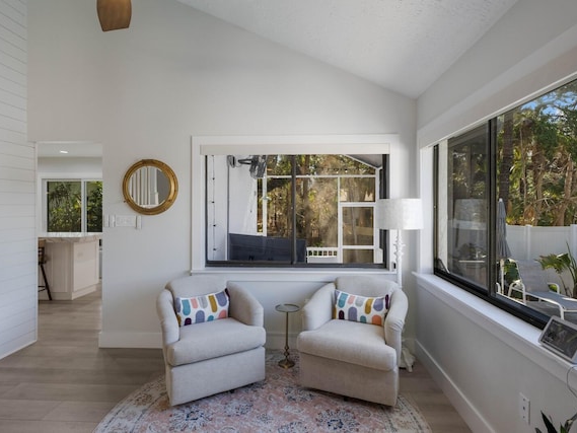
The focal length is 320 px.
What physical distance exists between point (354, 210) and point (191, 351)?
236 centimetres

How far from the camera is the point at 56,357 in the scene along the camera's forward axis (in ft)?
9.66

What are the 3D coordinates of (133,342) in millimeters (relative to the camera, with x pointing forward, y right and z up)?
(3189, -1533, -1241)

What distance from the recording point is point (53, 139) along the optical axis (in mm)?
3208

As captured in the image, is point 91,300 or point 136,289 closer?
point 136,289

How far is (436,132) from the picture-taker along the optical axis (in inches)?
102

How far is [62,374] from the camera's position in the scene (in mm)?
2635

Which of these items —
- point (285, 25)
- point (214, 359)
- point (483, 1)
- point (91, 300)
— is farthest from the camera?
point (91, 300)

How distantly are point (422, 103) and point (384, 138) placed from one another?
435mm

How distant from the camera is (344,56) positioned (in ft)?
9.36

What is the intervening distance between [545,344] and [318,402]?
146 cm

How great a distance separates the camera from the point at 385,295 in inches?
106

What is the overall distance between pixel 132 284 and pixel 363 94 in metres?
2.92

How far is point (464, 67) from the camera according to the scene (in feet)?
7.28

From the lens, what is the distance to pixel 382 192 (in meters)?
3.29

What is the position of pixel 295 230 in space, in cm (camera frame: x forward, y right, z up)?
(337, 7, -15)

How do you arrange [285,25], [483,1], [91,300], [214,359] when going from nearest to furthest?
[483,1], [214,359], [285,25], [91,300]

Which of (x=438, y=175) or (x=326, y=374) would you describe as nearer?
(x=326, y=374)

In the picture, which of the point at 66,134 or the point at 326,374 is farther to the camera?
the point at 66,134

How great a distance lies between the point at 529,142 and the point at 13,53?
14.1 ft

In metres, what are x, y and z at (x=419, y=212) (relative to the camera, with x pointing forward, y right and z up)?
(2.69, 1.09, 0.03)

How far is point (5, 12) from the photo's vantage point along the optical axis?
2985 mm

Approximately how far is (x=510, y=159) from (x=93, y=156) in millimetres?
6803
